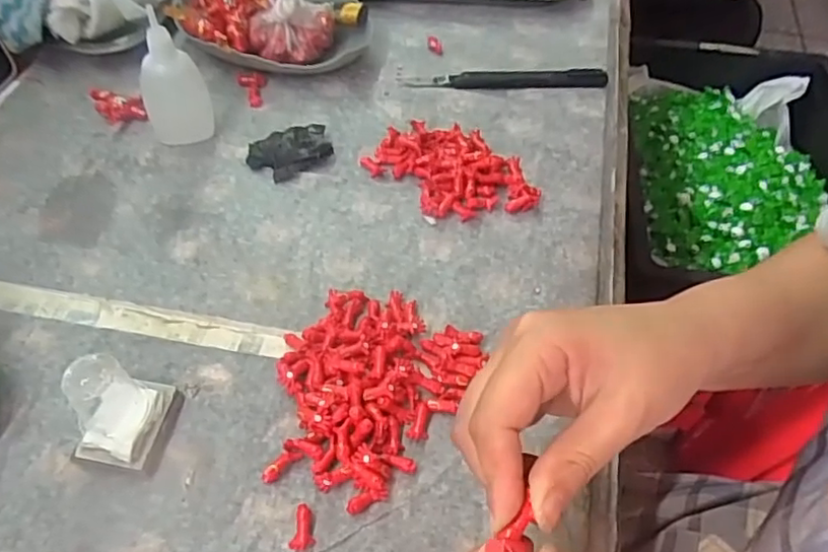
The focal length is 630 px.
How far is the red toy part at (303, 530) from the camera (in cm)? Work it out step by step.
Endpoints: (307, 504), (295, 551)
Actual span ≈ 2.4 cm
Apparent span = √((307 − 295)² + (551 − 504)²) = 49 px
Depth = focal length × actual span / apparent span = 630 × 2.4 / 49 = 30.9 cm
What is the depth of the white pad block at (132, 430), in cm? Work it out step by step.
Endpoints: (147, 381), (106, 465)
Actual span ≈ 5.0 cm
Apparent span = √((147 − 106)² + (465 − 381)²) = 93 px
Depth = focal length × actual span / apparent span = 630 × 5.0 / 93 = 33.9 cm
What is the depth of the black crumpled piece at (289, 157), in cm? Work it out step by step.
Endpoints: (247, 166), (325, 129)
Actual span ≈ 6.3 cm
Apparent span = √((325 − 247)² + (166 − 129)²) = 86 px
Depth = focal length × actual span / apparent span = 630 × 6.3 / 86 = 46.2 cm
